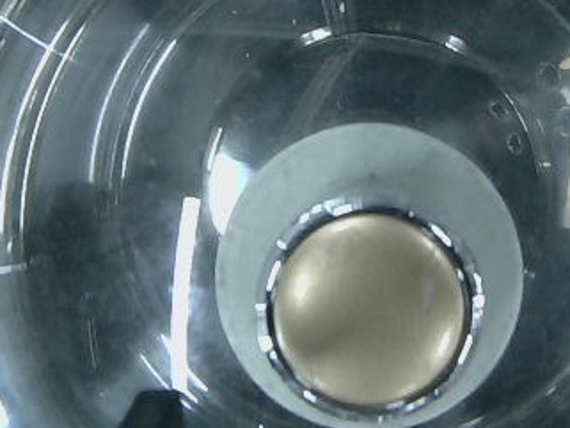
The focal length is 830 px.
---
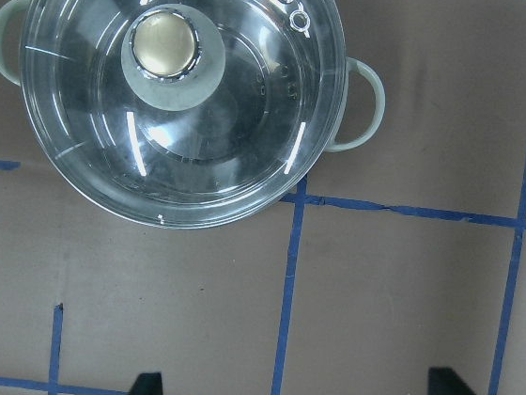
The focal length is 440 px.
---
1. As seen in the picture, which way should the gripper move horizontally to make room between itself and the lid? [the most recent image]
right
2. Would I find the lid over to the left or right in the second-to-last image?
right
